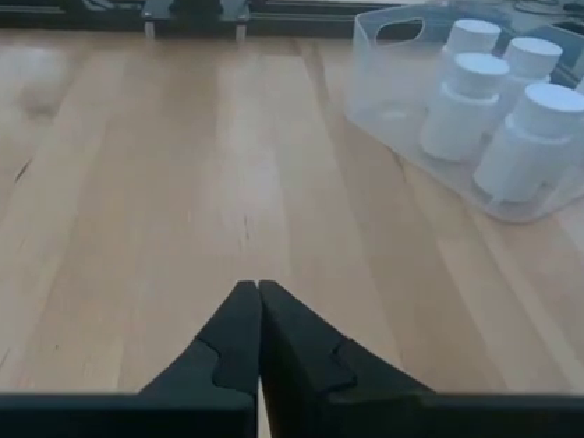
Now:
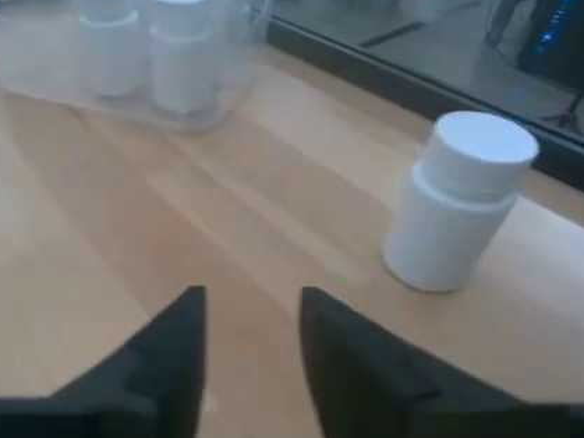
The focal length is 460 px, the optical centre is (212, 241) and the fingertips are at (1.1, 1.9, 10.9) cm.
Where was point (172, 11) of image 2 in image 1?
[537, 110]
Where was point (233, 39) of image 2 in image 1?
out of view
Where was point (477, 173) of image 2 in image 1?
out of view
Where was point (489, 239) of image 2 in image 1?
out of view
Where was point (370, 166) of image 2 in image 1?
out of view
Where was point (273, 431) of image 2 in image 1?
out of view
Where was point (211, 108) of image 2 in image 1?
[528, 204]
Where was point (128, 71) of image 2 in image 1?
[462, 142]
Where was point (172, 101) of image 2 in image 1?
[491, 185]
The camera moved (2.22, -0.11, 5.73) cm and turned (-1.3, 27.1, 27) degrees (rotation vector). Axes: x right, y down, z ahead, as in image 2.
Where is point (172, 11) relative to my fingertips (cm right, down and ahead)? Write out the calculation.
In image 1: (537, 110)
Lens distortion: small
Corrected for the turn = (537, 110) rotated by (1.3, -27.1, -27) degrees = (207, 51)
Parallax in y = 51 - 11 = 40 px
Pixels from centre = 51 - 241 = -190 px
Depth = (focal length × move down - pixels from centre × move ahead) / parallax = (460 × (-0.11) - (-190) × 5.73) / 40 = (-50.6 - (-1088.7)) / 40 = 1038.1 / 40 = 26.0 cm
Right of the camera = (x - centre x) × depth / focal length = (172 - 212) × 26.0 / 460 = -2.3 cm
Down from the camera = (y - centre y) × depth / focal length = (11 - 241) × 26.0 / 460 = -13.0 cm
Offset = (right, down, depth) - fingertips = (-2.3, -13.0, 26.0) - (1.1, 1.9, 10.9) = (-3.4, -14.9, 15.1) cm
Would closing now pinch that exact spot? no
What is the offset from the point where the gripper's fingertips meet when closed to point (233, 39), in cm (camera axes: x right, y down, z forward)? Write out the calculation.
In image 1: out of view, so can't triangulate
Estimated depth ≈ 29.6 cm
Right of the camera = (x - centre x) × depth / focal length = (233 - 212) × 29.6 / 460 = 1.4 cm
Down from the camera = (y - centre y) × depth / focal length = (39 - 241) × 29.6 / 460 = -13.0 cm
Offset = (right, down, depth) - fingertips = (1.4, -13.0, 29.6) - (1.1, 1.9, 10.9) = (0.3, -14.9, 18.7) cm
Would closing now pinch that exact spot? no
